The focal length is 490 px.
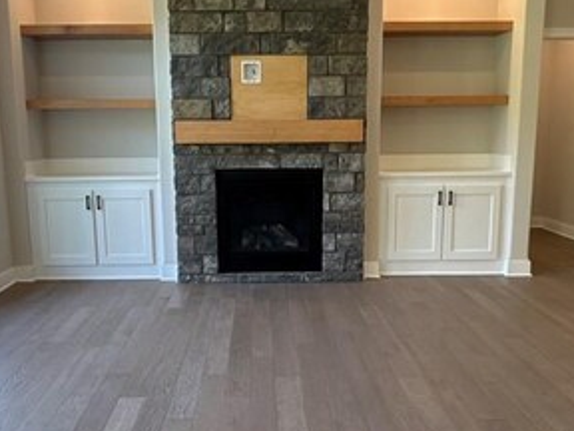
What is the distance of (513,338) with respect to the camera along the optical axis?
3100 mm

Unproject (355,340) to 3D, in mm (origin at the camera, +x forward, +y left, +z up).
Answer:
(3041, -409, -762)

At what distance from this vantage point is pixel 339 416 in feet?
7.32

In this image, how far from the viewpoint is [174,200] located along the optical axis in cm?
409

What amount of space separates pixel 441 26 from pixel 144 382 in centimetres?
366

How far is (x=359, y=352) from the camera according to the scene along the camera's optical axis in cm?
288

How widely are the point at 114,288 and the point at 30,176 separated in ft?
3.97

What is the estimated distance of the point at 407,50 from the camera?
453 centimetres

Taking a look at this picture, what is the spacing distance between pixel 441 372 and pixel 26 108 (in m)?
3.77

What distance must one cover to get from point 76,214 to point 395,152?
2.97m

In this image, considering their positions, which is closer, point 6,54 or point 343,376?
point 343,376

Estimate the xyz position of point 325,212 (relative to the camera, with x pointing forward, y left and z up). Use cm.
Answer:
(414, -31, 3)

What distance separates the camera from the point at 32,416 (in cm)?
219

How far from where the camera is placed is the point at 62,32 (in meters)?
3.99

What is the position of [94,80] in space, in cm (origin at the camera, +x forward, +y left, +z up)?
(434, 178, 124)

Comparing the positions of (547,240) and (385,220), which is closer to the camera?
(385,220)

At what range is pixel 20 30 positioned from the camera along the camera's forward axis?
12.8 feet

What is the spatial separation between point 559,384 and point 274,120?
2.59m

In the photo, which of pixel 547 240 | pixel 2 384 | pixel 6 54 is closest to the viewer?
pixel 2 384

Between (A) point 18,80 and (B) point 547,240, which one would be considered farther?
(B) point 547,240

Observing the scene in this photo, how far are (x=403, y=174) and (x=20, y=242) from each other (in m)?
3.36

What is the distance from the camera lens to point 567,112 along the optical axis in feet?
18.9

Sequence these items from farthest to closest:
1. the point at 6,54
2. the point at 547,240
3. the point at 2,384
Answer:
the point at 547,240, the point at 6,54, the point at 2,384
